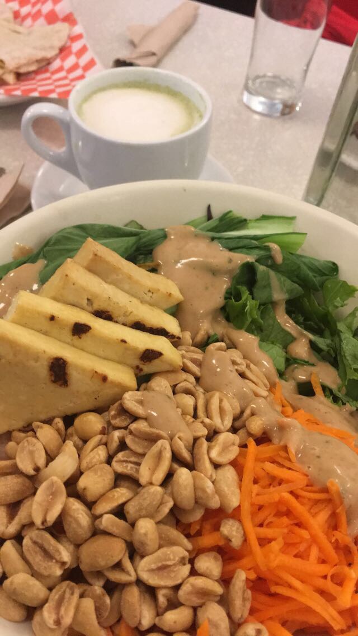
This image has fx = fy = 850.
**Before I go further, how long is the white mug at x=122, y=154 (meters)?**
0.119 meters, roughly.

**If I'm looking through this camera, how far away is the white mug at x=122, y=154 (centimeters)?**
Approximately 53.3 centimeters.

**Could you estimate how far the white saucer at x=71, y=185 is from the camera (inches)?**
Roughly 23.9 inches.

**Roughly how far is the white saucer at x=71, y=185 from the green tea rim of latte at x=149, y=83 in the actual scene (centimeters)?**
Approximately 9.1 centimeters.

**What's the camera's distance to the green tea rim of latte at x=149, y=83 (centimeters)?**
60.4 centimeters, roughly.

